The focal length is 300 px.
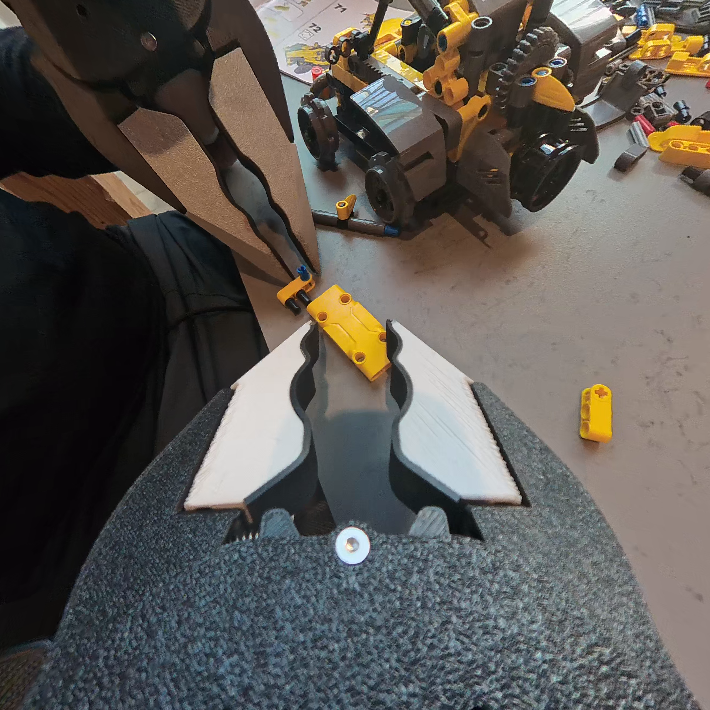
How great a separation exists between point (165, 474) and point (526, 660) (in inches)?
2.85

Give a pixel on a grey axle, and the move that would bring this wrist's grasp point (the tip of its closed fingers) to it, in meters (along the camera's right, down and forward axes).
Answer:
(357, 227), offset (0.002, -0.066, 0.033)

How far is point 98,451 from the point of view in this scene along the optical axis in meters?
0.231

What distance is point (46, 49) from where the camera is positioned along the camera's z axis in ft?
0.382

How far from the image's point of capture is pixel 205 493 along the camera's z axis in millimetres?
64

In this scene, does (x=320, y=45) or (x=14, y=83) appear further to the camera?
(x=320, y=45)

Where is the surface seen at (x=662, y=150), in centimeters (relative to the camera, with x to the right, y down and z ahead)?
(18.2, -12.1, 17.6)

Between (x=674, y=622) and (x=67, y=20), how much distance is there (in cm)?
31.3

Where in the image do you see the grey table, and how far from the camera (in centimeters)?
[499, 307], 15.7 centimeters

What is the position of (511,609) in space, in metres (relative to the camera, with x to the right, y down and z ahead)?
(0.023, 0.038, 0.044)

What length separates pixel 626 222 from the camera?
0.538 feet

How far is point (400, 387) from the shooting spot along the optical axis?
0.348 feet

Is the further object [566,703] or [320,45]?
[320,45]

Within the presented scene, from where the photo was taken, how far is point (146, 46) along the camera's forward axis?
0.402 ft

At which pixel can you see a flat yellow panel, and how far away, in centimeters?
[352, 331], 15.6 centimeters

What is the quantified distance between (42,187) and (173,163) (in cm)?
96.9

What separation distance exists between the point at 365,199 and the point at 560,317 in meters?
0.139

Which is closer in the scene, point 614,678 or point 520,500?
point 614,678

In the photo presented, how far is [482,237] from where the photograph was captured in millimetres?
175

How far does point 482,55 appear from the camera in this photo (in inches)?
4.91

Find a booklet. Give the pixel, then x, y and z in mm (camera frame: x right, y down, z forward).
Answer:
(307, 35), at (-45, -307, 286)
